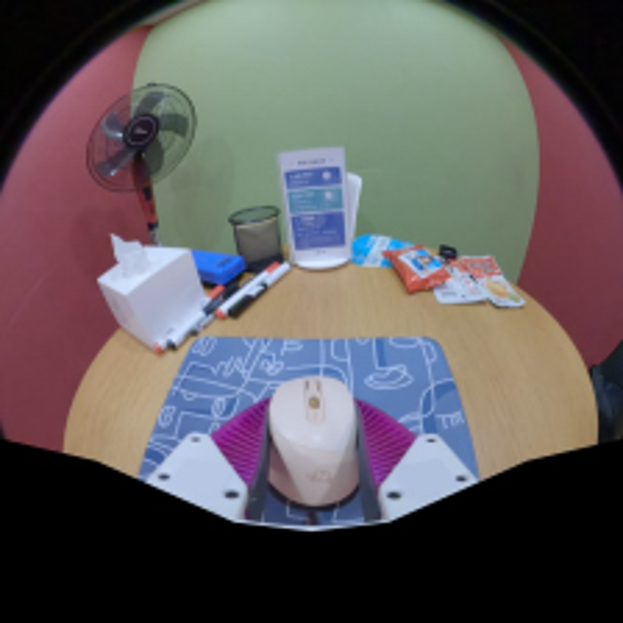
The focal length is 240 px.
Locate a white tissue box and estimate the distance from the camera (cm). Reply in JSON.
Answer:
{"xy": [148, 290], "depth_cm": 24.9}

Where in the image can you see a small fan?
(140, 132)

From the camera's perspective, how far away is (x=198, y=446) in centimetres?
8.8

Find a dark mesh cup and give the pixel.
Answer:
(257, 235)

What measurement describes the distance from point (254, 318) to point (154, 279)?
14.5cm

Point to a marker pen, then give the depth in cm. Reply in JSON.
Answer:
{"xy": [246, 287], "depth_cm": 35.4}

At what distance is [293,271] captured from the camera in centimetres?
41.7

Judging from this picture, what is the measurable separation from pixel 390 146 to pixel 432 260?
0.848 m

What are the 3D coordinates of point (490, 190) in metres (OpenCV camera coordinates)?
(0.954, -0.641, 0.899)

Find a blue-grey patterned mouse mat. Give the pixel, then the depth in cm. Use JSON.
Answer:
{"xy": [340, 360], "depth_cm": 25.3}

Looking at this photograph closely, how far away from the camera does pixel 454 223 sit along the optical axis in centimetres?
106.4

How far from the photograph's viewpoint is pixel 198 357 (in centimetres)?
26.2

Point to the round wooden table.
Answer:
(535,351)

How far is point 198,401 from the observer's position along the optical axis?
0.705ft

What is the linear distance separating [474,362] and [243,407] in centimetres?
25.8

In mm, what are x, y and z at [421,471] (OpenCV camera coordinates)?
(42, 62, 71)

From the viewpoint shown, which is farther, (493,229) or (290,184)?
(493,229)

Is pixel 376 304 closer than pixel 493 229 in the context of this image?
Yes

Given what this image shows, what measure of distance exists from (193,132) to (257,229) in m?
0.692

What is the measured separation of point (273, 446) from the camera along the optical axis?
0.395 feet

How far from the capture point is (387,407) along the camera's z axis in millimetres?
204

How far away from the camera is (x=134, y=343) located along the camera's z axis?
29.0cm

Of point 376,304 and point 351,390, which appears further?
point 376,304
